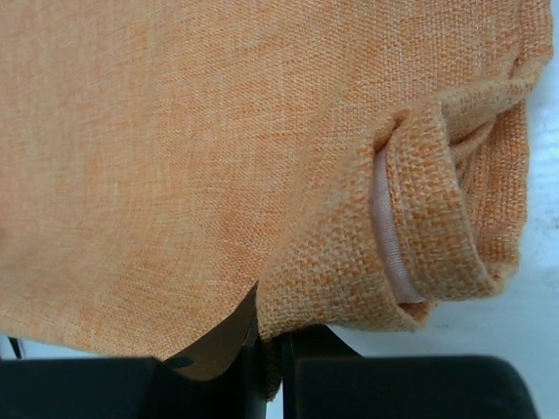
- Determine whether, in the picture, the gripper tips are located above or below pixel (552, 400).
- Above
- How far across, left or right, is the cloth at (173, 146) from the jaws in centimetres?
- Left by 6.9cm
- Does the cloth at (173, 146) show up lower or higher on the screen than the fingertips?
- Higher
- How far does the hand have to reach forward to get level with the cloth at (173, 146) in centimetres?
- Approx. 11.8cm
